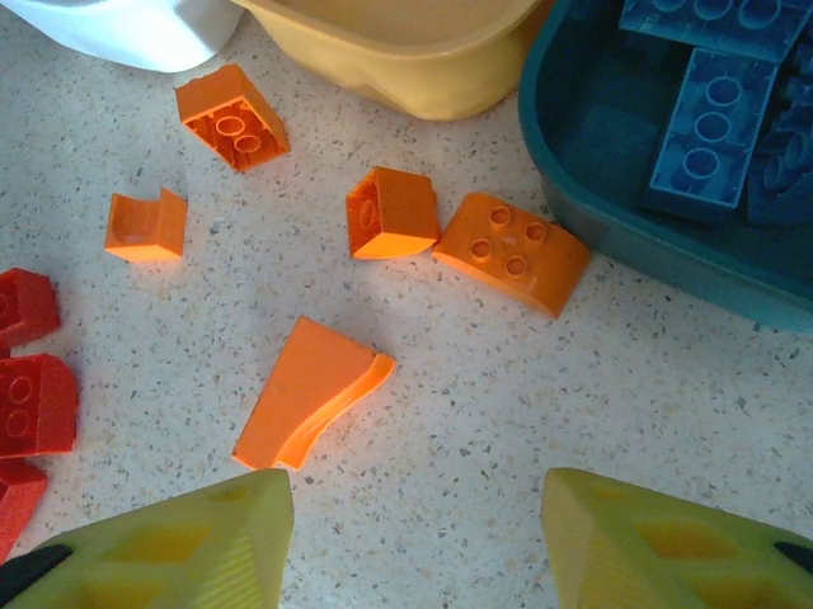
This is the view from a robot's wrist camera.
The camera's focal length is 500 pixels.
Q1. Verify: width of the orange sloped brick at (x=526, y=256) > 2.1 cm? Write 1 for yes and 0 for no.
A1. 1

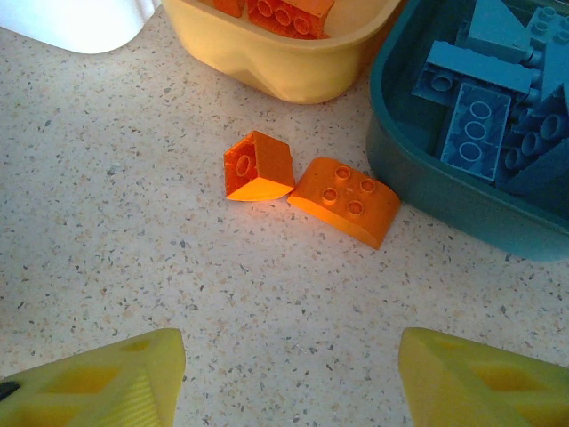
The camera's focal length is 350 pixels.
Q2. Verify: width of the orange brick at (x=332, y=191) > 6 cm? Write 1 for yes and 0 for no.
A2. 0

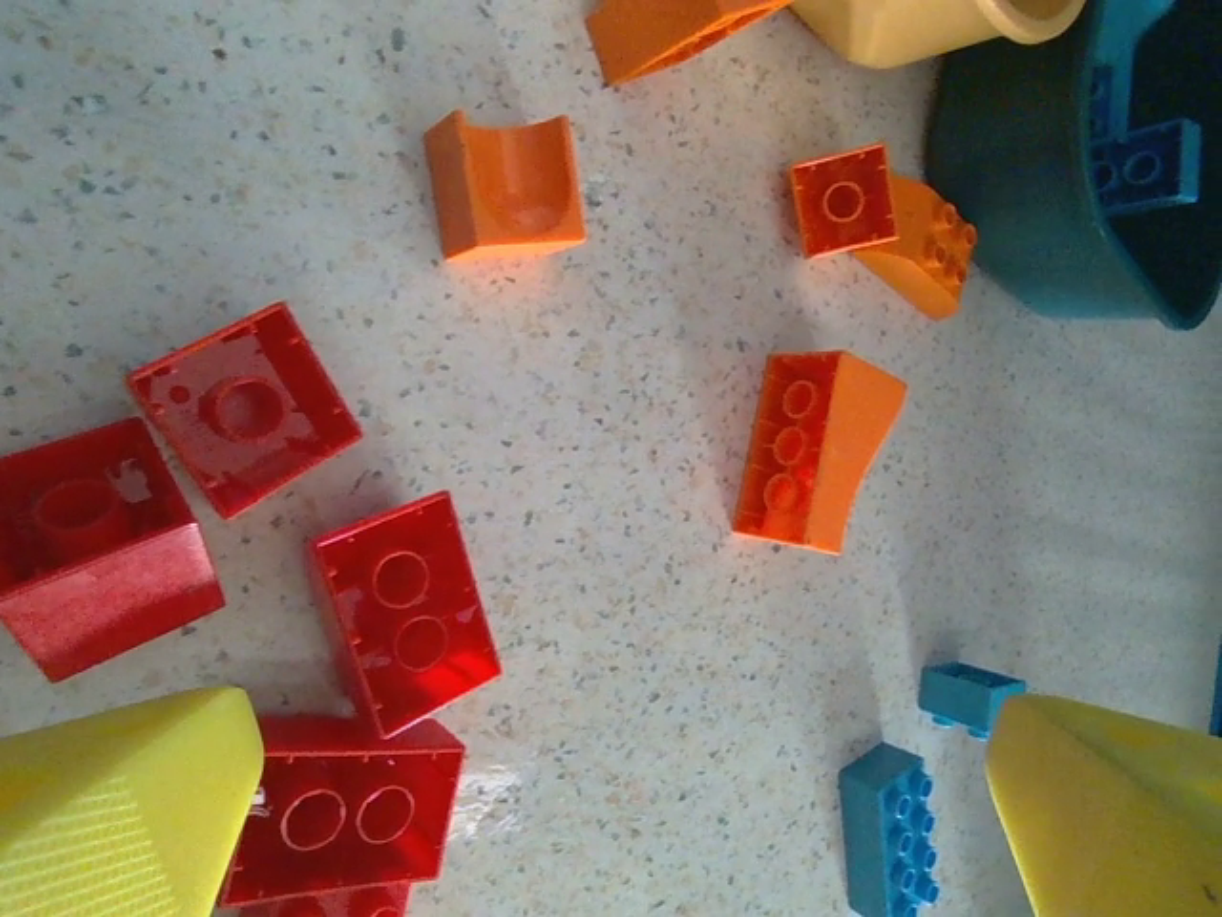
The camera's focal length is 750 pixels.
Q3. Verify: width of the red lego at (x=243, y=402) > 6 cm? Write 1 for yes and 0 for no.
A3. 0

